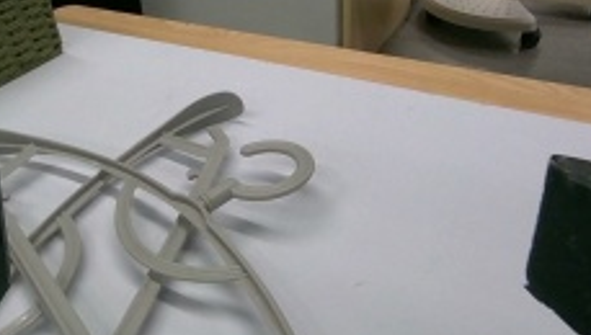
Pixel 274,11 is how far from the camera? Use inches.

66.3 inches.

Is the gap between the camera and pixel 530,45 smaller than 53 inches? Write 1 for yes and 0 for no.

0

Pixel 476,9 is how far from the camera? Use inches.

72.8 inches.

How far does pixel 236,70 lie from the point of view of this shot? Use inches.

21.0 inches.

